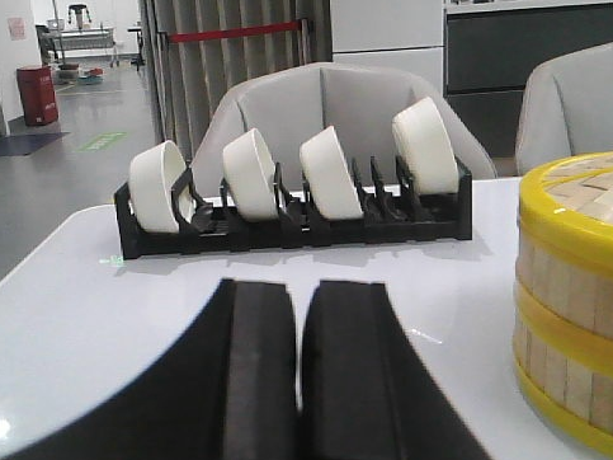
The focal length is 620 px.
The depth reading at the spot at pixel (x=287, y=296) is 11.1 centimetres.
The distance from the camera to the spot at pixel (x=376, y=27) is 302.1 centimetres.
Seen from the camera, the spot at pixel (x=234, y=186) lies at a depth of 70.5 centimetres.
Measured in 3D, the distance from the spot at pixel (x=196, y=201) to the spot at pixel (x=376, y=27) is 247.2 centimetres.
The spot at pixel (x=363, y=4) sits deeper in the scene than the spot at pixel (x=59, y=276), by 230.2 centimetres.
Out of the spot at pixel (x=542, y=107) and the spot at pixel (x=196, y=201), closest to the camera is the spot at pixel (x=196, y=201).
